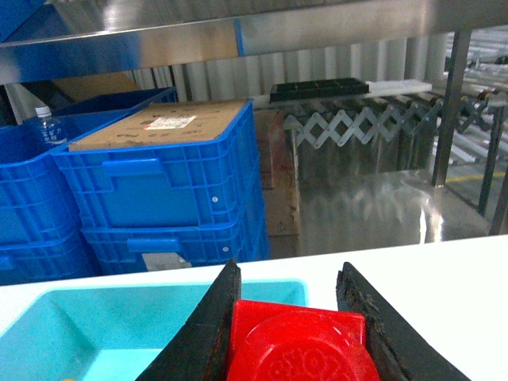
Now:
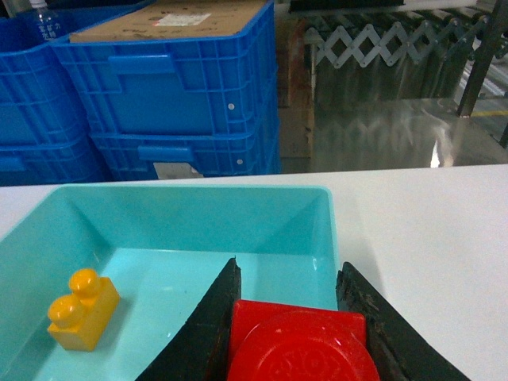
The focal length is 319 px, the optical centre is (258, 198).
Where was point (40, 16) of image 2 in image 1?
[44, 123]
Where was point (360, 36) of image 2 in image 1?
[334, 120]
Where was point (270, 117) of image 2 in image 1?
[254, 201]
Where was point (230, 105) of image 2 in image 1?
[214, 198]
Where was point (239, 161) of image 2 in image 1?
[225, 249]
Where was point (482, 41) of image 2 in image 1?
[442, 119]
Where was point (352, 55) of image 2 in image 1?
[329, 137]
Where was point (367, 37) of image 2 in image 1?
[341, 121]
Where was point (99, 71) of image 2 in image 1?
[93, 173]
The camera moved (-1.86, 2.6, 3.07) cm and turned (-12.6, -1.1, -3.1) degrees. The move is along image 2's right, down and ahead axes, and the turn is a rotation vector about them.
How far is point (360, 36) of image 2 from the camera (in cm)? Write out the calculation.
Match in image 1: (334, 120)
Lens distortion: small
Corrected for the turn = (334, 120) rotated by (12.6, 1.1, 3.1) degrees = (354, 44)
Disparity in y = 44 - 36 = 8 px, too small to triangulate
Depth: about 125.1 cm
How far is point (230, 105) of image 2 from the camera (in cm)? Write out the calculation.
Match in image 1: (214, 198)
Lens distortion: small
Corrected for the turn = (214, 198) rotated by (12.6, 1.1, 3.1) degrees = (221, 125)
Disparity in y = 125 - 105 = 20 px
Pixels from centre = 125 - 198 = -73 px
Depth = (focal length * move down - pixels from centre * move ahead) / disparity = (319 * 2.6 - (-73) * 3.07) / 20 = (829.4 - (-224.11)) / 20 = 1053.51 / 20 = 52.7 cm
